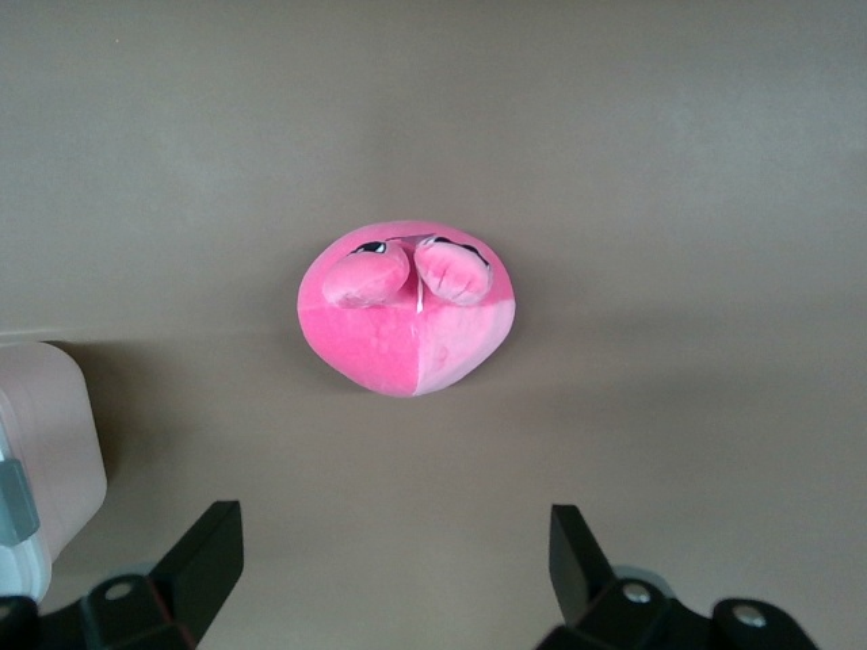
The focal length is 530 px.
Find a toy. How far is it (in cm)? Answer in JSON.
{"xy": [407, 317], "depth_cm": 37.6}
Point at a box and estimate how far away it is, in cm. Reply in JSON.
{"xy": [48, 432], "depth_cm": 44.3}
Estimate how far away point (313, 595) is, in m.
0.587
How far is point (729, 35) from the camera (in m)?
0.486
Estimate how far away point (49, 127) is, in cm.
48.3
